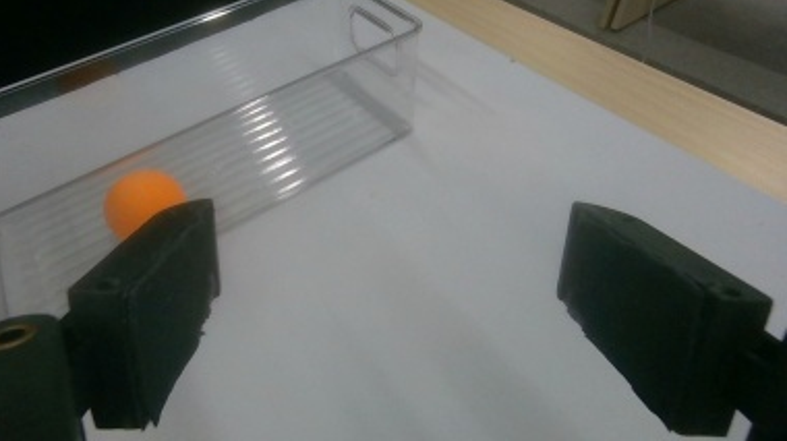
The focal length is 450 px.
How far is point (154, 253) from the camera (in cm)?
5.7
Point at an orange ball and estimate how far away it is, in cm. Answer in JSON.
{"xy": [143, 201], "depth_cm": 21.0}
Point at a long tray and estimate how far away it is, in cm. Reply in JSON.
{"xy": [222, 79], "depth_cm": 30.0}
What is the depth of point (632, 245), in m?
0.079
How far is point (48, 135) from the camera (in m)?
0.257
